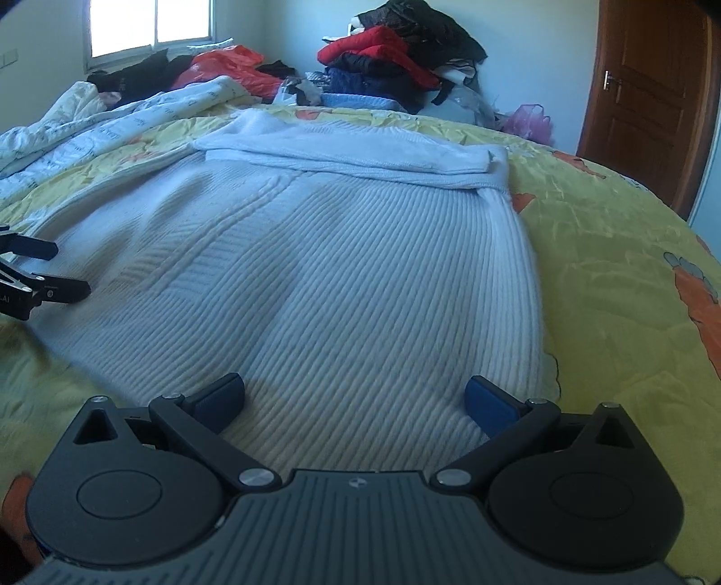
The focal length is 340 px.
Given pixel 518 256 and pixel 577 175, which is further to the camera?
pixel 577 175

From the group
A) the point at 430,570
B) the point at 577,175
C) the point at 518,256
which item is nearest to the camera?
the point at 430,570

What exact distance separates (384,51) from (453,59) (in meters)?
0.494

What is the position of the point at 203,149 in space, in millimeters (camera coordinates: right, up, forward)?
(-203, 201, 377)

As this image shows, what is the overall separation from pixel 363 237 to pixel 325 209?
5.2 cm

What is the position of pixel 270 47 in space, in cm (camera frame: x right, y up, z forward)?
(-76.6, 222.8, 224.1)

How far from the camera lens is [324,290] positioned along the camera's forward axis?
0.188 m

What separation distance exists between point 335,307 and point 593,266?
224 mm

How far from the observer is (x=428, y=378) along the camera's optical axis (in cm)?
14.7

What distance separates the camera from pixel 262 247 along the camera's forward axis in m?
0.219

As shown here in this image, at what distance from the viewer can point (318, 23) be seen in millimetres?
1955

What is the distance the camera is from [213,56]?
33.37 inches

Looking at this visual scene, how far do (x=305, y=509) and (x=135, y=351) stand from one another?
5.61 inches

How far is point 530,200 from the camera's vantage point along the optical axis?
32.4 centimetres

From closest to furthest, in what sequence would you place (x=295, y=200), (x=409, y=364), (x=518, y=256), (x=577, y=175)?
(x=409, y=364) < (x=518, y=256) < (x=295, y=200) < (x=577, y=175)

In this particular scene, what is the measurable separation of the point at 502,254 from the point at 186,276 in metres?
0.208

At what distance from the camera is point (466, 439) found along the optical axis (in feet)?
0.399

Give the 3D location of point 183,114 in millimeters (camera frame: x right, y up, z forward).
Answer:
(-388, 415, 587)

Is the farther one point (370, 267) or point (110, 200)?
point (110, 200)

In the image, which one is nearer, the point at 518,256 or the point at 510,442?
the point at 510,442

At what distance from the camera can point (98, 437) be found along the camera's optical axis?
2.55 inches

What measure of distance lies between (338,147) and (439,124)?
352mm

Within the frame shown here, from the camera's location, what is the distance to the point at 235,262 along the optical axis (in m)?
0.205
